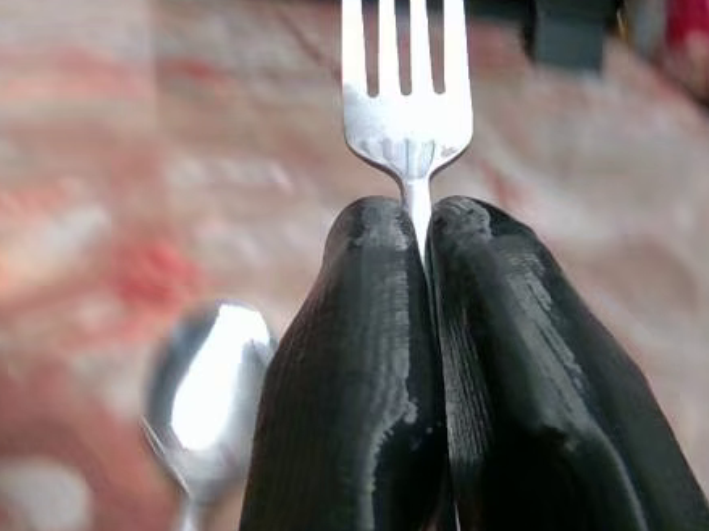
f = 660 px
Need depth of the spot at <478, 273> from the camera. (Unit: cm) 7.2 cm
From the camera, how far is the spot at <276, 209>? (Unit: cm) 30.2 cm
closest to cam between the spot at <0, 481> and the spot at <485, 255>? the spot at <485, 255>
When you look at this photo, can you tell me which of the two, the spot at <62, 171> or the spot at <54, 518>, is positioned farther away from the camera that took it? the spot at <62, 171>
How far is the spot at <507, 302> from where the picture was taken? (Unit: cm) 6.7 cm
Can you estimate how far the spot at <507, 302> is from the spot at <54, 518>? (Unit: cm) 13.4 cm
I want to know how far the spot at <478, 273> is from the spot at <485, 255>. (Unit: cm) 0.3 cm
